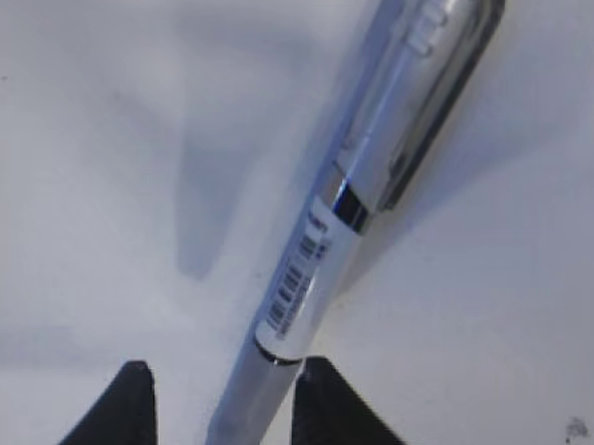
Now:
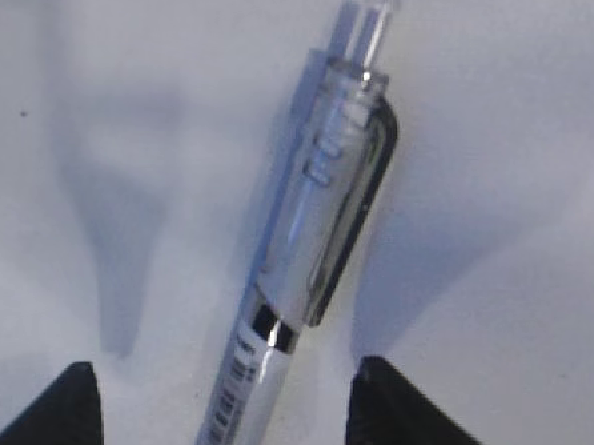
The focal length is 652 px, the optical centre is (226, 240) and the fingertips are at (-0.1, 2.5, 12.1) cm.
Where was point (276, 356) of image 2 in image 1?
[348, 235]
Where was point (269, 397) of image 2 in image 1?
[336, 274]
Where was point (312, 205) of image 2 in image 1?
[406, 78]
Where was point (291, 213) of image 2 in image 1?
[382, 85]
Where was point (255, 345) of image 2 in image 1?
[327, 223]
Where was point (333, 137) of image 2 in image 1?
[440, 2]
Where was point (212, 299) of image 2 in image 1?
[285, 174]
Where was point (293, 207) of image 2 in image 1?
[386, 78]
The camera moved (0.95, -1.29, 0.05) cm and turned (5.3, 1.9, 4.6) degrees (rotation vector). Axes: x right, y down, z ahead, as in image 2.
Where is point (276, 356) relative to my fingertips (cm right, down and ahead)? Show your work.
In image 1: (348, 235)
Lens distortion: small
With the camera's turn undone = (348, 235) rotated by (-5.3, -1.9, -4.6) degrees = (328, 286)
Shift in y = 286 - 356 = -70 px
Pixels from centre = 286 - 240 = 46 px
Depth = (focal length * move down - pixels from centre * move ahead) / shift = (652 * (-1.29) - 46 * 0.05) / (-70) = (-841.08 - 2.3) / (-70) = -843.38 / (-70) = 12.0 cm
Right of the camera = (x - centre x) * depth / focal length = (276 - 226) * 12.0 / 652 = 0.9 cm
Down from the camera = (y - centre y) * depth / focal length = (356 - 240) * 12.0 / 652 = 2.1 cm
From the fingertips = (right, down, depth) - fingertips = (0.9, 2.1, 12.0) - (-0.1, 2.5, 12.1) = (1.0, -0.4, -0.1) cm
Between the fingers? yes
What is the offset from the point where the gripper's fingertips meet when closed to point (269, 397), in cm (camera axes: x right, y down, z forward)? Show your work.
In image 1: (336, 274)
Lens distortion: small
With the camera's turn undone = (336, 274) rotated by (-5.3, -1.9, -4.6) degrees = (320, 326)
Shift in y = 326 - 397 = -71 px
Pixels from centre = 326 - 240 = 86 px
Depth = (focal length * move down - pixels from centre * move ahead) / shift = (652 * (-1.29) - 86 * 0.05) / (-71) = (-841.08 - 4.3) / (-71) = -845.38 / (-71) = 11.9 cm
Right of the camera = (x - centre x) * depth / focal length = (269 - 226) * 11.9 / 652 = 0.8 cm
Down from the camera = (y - centre y) * depth / focal length = (397 - 240) * 11.9 / 652 = 2.9 cm
From the fingertips = (right, down, depth) - fingertips = (0.8, 2.9, 11.9) - (-0.1, 2.5, 12.1) = (0.9, 0.4, -0.2) cm
Between the fingers? yes
